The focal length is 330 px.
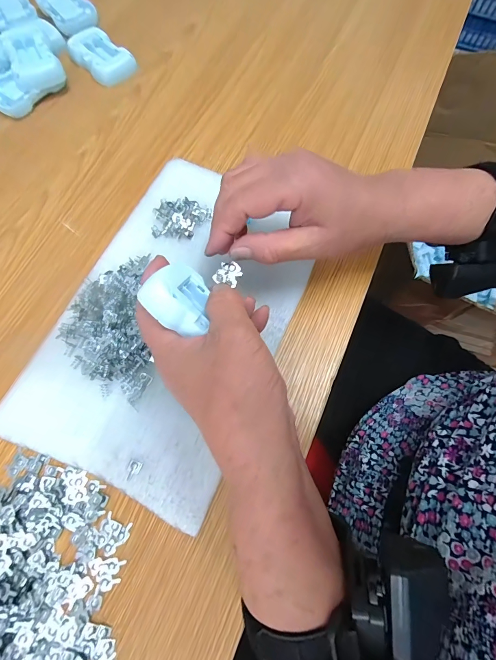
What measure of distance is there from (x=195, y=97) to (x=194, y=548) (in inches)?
18.37

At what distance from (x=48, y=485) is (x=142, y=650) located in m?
0.131

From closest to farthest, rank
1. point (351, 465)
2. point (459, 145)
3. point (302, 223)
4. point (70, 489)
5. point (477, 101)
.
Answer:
point (302, 223) → point (70, 489) → point (351, 465) → point (477, 101) → point (459, 145)

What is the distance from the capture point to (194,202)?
332mm

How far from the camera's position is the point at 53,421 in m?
0.257

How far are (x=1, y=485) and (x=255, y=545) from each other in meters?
0.214

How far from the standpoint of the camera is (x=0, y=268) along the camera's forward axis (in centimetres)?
31.3

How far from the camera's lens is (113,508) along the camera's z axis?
0.248 m

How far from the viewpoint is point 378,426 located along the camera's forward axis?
34.2cm

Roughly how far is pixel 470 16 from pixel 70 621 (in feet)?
7.424

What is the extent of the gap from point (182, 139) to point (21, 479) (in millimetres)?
369

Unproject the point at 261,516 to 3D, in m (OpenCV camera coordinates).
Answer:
(0.007, 0.092, 0.160)

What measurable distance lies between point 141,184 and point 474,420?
0.377 metres

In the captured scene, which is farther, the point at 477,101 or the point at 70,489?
the point at 477,101

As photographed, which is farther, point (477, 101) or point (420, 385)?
point (477, 101)

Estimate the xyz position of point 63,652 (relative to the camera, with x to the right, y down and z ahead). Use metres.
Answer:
(-0.124, 0.217, 0.218)

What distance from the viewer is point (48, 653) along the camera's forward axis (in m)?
0.217

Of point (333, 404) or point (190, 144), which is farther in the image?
point (333, 404)

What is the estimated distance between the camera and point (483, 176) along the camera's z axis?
253mm

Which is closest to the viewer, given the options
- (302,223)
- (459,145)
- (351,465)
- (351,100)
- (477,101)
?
(302,223)

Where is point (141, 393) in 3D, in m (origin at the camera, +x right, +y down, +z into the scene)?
(-0.086, 0.051, 0.263)

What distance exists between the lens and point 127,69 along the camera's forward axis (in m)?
0.398

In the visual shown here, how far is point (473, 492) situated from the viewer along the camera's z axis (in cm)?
21.3
